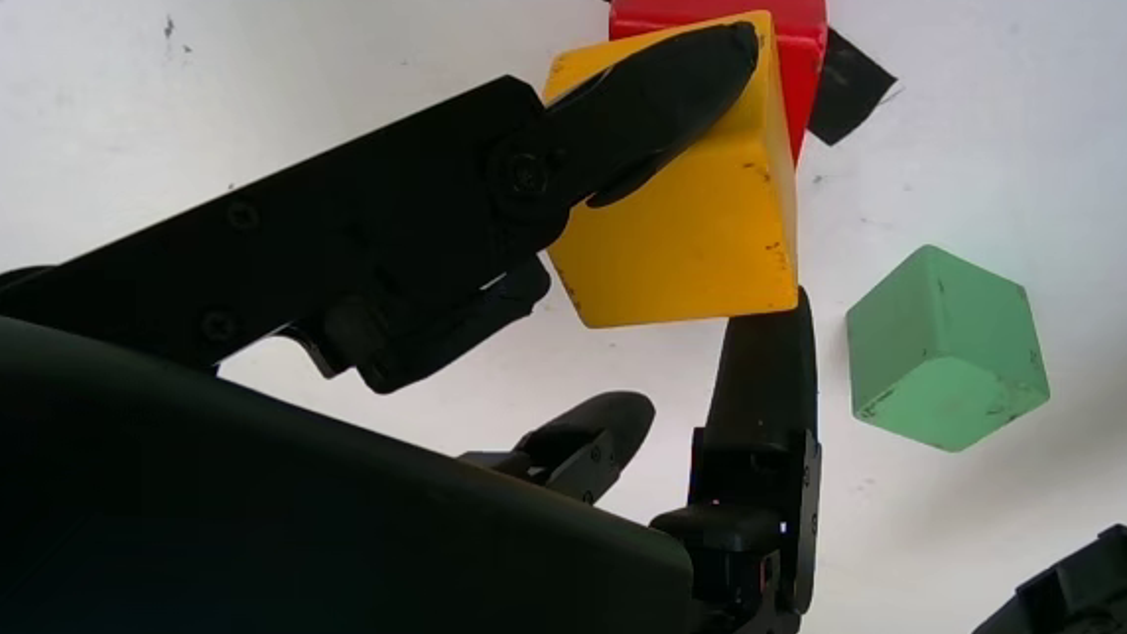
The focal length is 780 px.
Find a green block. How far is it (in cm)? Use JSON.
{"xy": [942, 349], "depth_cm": 24.2}
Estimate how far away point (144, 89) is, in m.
0.262
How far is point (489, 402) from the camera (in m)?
0.396
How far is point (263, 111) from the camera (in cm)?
26.3
